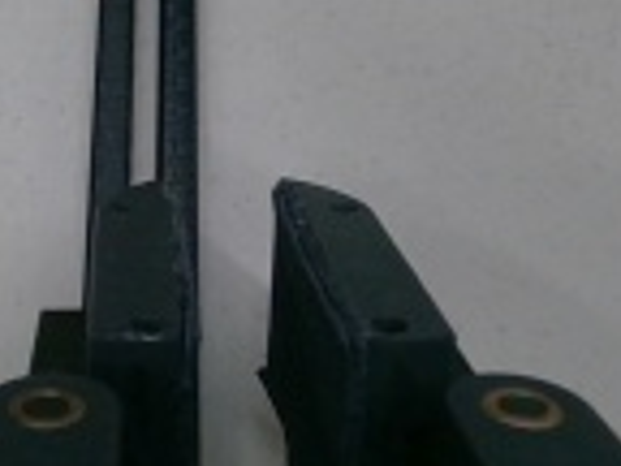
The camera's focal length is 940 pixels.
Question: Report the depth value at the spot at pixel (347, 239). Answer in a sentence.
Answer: Along the camera's viewing axis, the spot at pixel (347, 239) is 8.6 centimeters out.

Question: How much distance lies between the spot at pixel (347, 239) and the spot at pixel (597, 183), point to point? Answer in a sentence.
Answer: In the real scene, the spot at pixel (347, 239) and the spot at pixel (597, 183) are separated by 5.9 centimeters, point to point.

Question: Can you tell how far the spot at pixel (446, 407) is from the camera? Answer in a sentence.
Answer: The spot at pixel (446, 407) has a depth from the camera of 7.1 centimeters.

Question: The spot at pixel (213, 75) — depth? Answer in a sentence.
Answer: The distance between the lens and the spot at pixel (213, 75) is 13.5 centimeters.

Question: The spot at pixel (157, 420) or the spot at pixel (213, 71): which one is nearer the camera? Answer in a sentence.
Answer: Looking at the spot at pixel (157, 420) and the spot at pixel (213, 71), the camera sits closer to the spot at pixel (157, 420).

